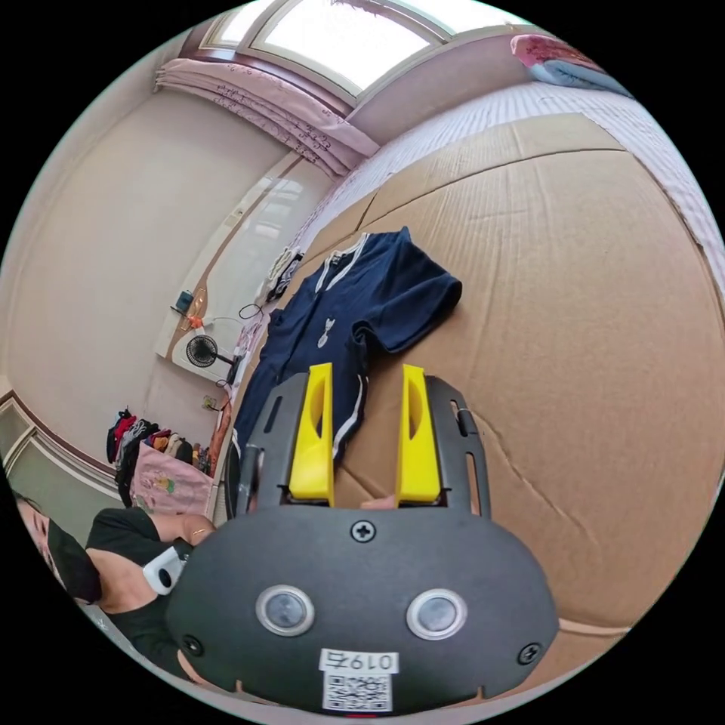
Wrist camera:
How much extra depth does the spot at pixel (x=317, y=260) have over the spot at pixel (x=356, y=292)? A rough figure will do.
0.65 m
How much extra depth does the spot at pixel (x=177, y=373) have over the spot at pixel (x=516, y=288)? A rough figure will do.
2.00 m
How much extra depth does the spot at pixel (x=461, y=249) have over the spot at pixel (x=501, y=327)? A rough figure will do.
0.10 m
